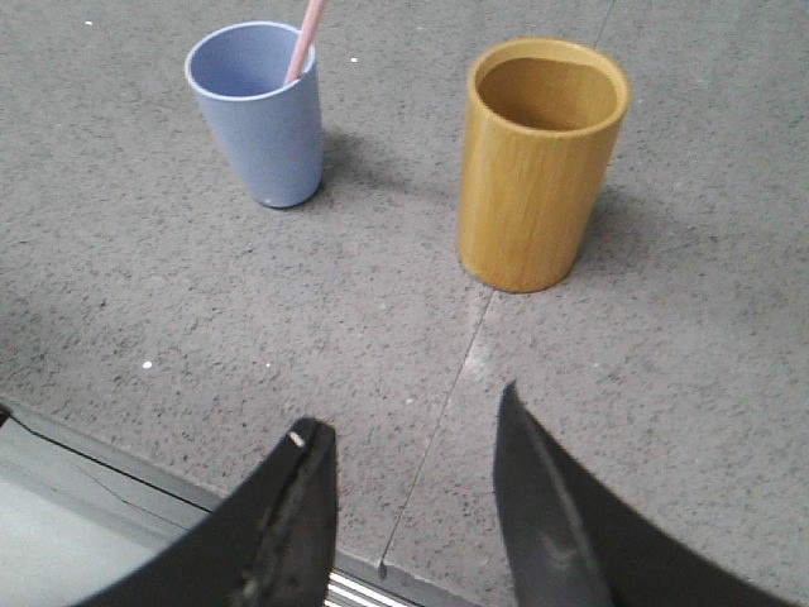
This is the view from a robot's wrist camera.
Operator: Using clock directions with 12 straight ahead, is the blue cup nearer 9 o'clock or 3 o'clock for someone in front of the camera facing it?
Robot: 3 o'clock
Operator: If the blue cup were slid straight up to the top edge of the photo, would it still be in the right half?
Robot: No
